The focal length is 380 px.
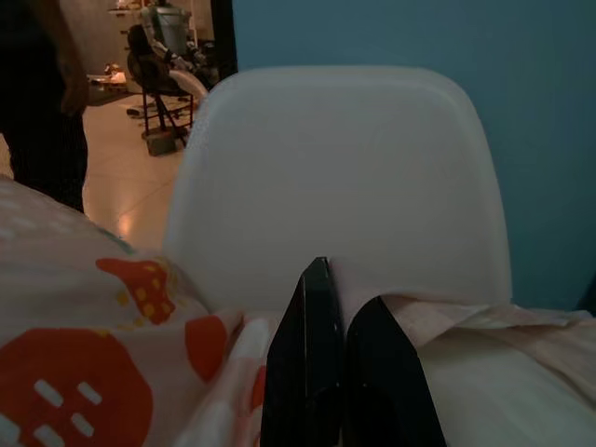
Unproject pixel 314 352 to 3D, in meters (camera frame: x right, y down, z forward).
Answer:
(0.003, 0.024, 0.069)

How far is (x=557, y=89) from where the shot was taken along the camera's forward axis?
1.138ft

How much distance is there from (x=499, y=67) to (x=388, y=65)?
0.325ft

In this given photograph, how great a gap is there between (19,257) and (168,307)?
0.095 meters

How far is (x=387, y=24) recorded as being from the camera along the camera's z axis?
0.353 metres

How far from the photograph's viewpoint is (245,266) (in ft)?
1.199

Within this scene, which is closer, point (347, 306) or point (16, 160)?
point (347, 306)

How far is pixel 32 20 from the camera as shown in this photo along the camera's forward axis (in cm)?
86.7

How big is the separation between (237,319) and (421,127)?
0.746 feet

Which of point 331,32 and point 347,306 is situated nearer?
point 347,306

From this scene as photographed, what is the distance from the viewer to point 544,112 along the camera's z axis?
14.13 inches

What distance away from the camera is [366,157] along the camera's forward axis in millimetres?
346

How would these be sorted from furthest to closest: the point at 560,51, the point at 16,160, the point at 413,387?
the point at 16,160 > the point at 560,51 > the point at 413,387

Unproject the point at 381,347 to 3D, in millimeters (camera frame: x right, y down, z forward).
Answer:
(15, 24, 71)

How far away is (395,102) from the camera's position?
33.8cm

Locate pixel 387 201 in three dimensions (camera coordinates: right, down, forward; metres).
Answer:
(0.081, -0.017, 0.351)

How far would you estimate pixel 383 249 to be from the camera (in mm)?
359

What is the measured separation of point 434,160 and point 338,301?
0.287 m

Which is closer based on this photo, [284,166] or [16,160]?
[284,166]

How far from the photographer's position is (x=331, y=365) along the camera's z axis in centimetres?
6.7

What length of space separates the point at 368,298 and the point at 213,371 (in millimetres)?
203

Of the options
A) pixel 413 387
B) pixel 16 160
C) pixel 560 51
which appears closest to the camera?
pixel 413 387

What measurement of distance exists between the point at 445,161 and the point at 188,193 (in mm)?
232
